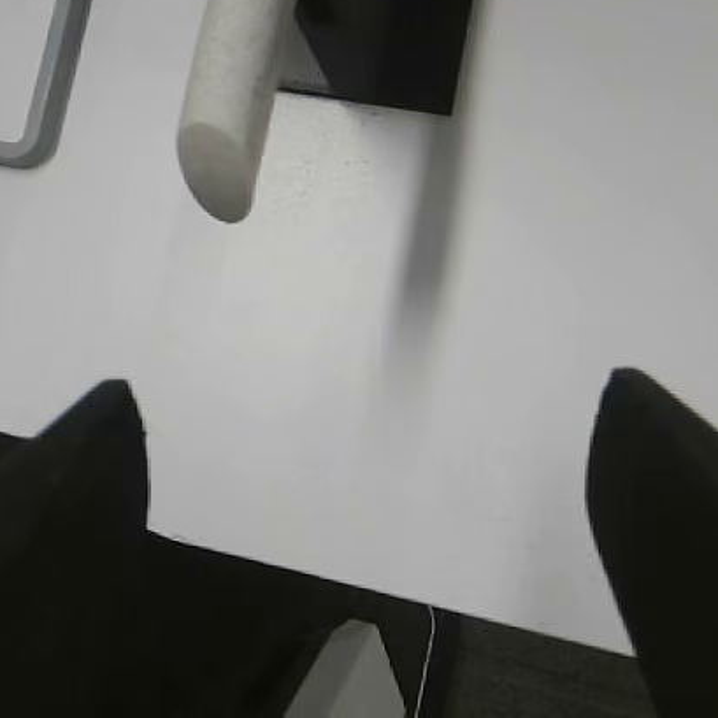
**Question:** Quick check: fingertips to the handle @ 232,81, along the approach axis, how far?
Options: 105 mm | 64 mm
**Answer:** 105 mm

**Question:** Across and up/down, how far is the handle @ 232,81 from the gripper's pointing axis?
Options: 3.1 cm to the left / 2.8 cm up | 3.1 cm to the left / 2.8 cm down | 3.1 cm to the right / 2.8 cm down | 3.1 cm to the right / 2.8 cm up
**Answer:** 3.1 cm to the left / 2.8 cm up

